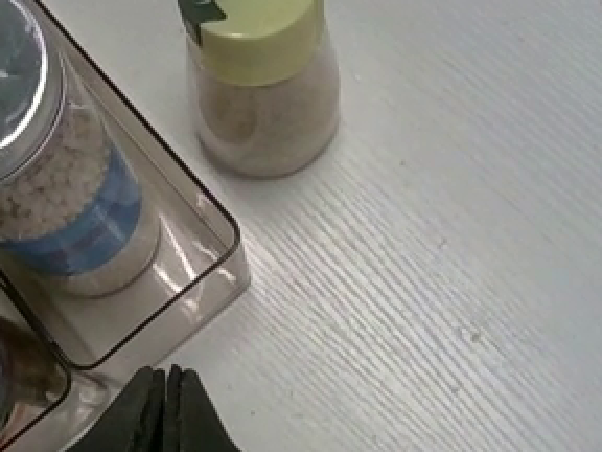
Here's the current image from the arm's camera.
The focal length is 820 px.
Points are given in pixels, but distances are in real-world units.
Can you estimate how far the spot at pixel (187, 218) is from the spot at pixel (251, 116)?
Roughly 2.6in
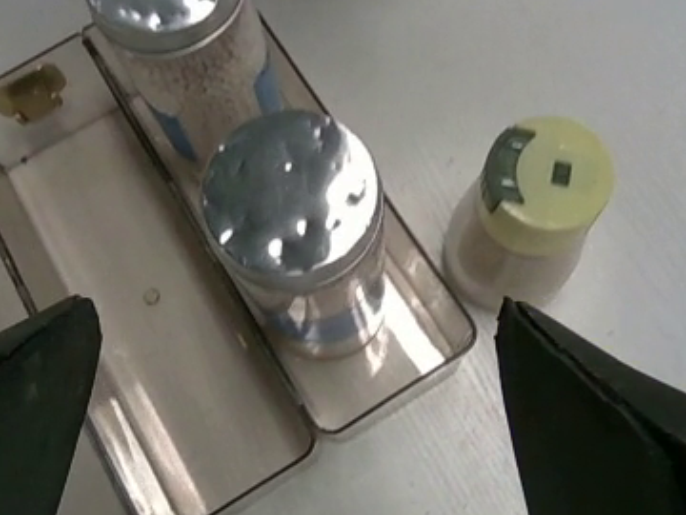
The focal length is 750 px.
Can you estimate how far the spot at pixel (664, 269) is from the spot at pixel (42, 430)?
Roughly 13.0in
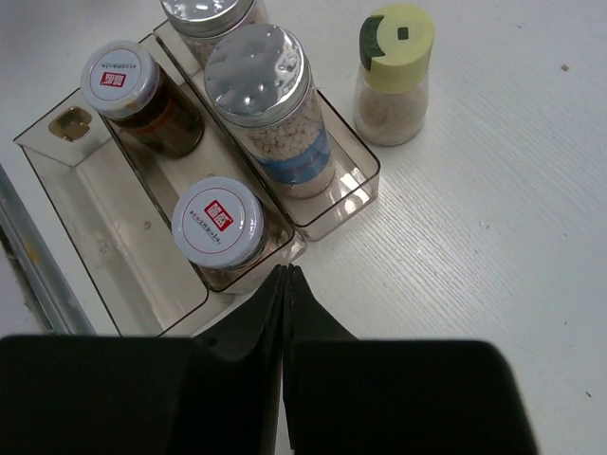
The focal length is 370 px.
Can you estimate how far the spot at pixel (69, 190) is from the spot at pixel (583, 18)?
Roughly 20.4in
